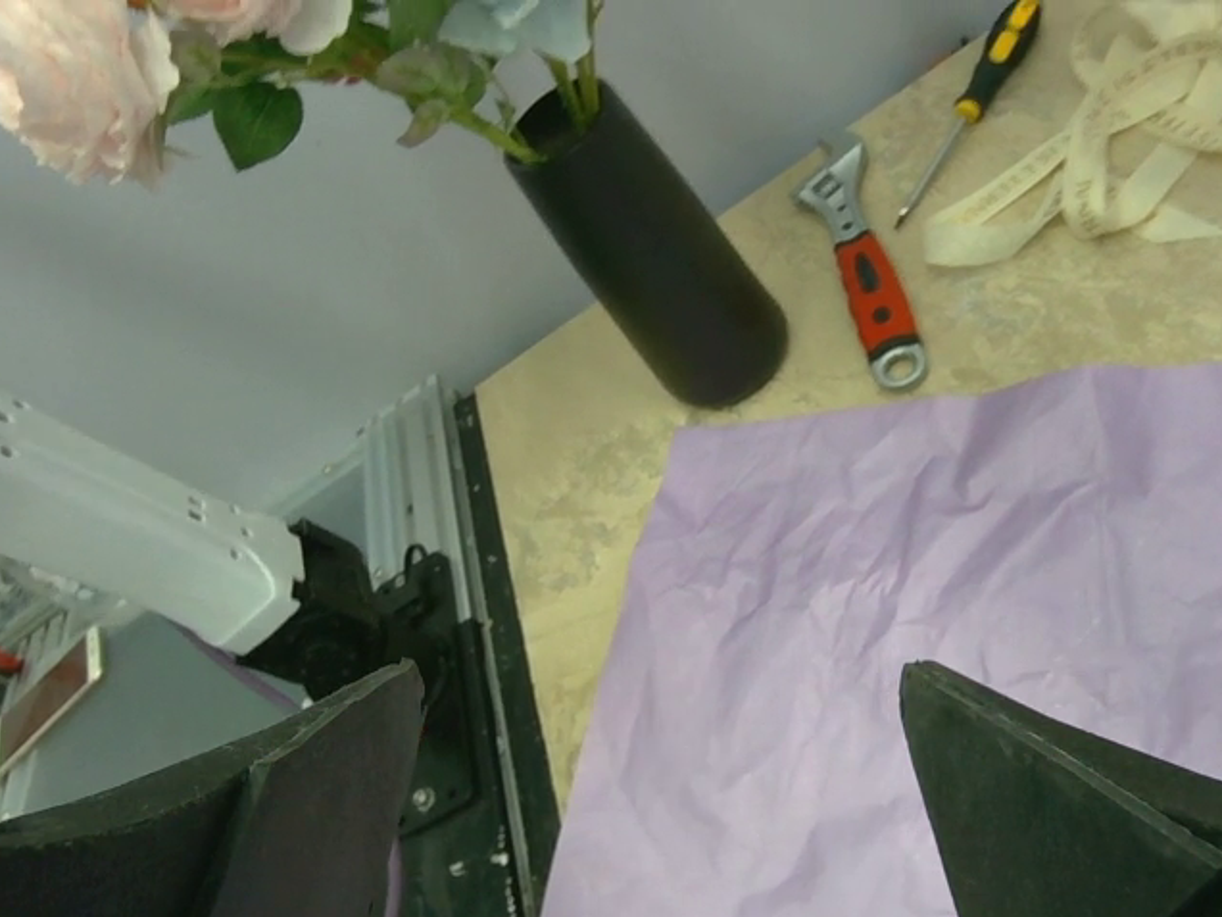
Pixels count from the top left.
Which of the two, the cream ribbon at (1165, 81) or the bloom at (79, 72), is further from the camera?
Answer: the cream ribbon
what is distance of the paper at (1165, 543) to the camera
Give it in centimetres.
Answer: 38.6 cm
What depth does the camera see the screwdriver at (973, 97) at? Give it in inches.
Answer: 22.9 in
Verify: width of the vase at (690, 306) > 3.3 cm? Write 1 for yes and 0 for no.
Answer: 1
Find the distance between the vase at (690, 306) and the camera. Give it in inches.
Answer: 19.7 in
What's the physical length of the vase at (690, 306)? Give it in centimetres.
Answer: 22.1 cm
